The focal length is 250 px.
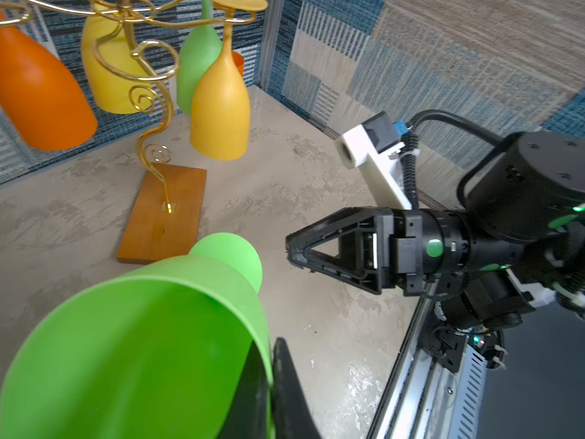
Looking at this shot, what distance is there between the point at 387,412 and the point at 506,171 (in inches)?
14.54

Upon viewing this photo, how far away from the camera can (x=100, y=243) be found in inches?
15.69

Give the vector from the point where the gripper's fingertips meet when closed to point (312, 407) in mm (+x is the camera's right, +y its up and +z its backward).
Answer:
(38, -208, -276)

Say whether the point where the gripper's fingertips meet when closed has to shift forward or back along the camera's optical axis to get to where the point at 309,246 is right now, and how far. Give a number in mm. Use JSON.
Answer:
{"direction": "forward", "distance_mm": 126}

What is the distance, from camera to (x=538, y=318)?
58.5 centimetres

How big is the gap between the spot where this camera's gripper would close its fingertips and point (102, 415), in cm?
7.3

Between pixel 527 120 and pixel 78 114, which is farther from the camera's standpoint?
pixel 527 120

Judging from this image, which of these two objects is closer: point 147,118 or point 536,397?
point 536,397

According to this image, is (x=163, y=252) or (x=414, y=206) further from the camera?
(x=163, y=252)

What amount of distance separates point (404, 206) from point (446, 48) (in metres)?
0.524

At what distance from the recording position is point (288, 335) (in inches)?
16.30

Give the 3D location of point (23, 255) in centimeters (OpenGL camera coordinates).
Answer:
(-43.2, -5.4, -35.4)

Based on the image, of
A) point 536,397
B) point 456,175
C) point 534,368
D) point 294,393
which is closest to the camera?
point 294,393

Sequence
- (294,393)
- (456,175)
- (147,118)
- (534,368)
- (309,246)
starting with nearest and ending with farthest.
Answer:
(294,393) → (309,246) → (534,368) → (147,118) → (456,175)

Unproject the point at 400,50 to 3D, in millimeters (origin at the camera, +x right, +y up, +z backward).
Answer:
(253, 375, -601)

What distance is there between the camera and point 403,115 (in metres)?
0.674

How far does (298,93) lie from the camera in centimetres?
82.1

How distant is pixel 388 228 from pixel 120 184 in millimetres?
510

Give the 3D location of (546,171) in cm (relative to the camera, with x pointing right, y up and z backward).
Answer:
(16.3, 3.0, -17.7)

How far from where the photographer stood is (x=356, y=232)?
21.9 centimetres

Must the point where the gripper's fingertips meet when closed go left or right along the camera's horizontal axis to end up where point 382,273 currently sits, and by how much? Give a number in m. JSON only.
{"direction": "right", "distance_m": 0.084}

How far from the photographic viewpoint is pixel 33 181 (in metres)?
0.421

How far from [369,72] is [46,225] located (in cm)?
78.4

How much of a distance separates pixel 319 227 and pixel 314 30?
2.170ft

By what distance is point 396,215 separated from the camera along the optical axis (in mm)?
216

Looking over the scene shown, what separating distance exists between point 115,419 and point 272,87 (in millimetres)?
933

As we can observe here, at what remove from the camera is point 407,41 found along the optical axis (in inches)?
23.06
